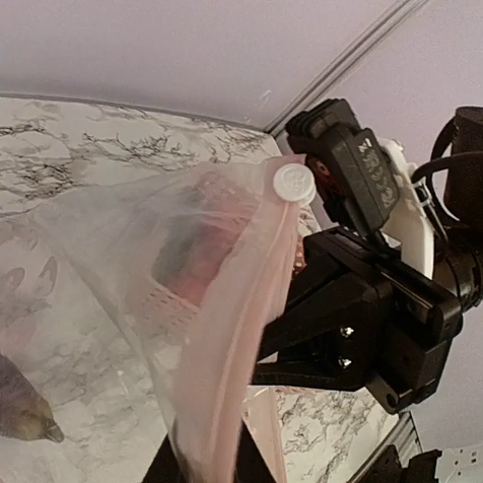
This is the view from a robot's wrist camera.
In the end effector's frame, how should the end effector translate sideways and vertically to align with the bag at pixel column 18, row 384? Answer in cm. left: 18.1 centimeters and down: 14.8 centimeters
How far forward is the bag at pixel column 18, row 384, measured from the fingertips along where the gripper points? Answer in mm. 134 millimeters
